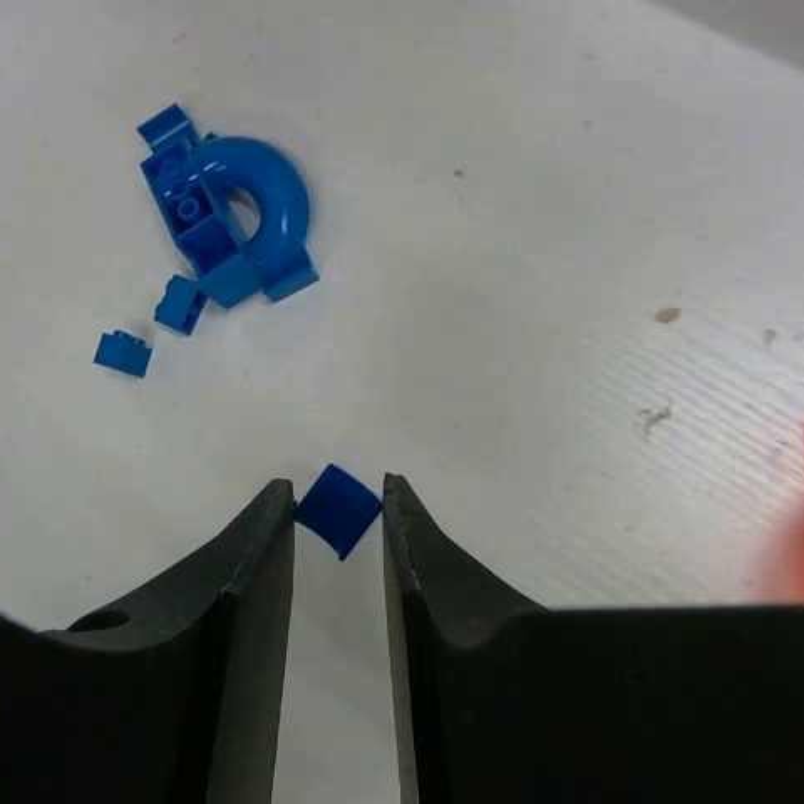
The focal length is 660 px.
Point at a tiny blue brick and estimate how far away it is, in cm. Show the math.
Pixel: (339, 506)
Edges: (310, 491), (364, 530)
Apparent span = √((364 - 310)² + (530 - 491)²) = 67 px
Real span ≈ 1.6 cm
Depth = focal length · real span / apparent span = 660 · 1.6 / 67 = 15.8 cm
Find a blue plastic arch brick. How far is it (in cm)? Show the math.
Pixel: (190, 171)
Edges: (165, 221), (308, 207)
Apparent span = √((308 - 165)² + (221 - 207)²) = 144 px
Real span ≈ 4.1 cm
Depth = focal length · real span / apparent span = 660 · 4.1 / 144 = 18.8 cm
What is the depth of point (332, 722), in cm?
17.9
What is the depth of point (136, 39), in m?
0.225
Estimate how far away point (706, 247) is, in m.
0.172
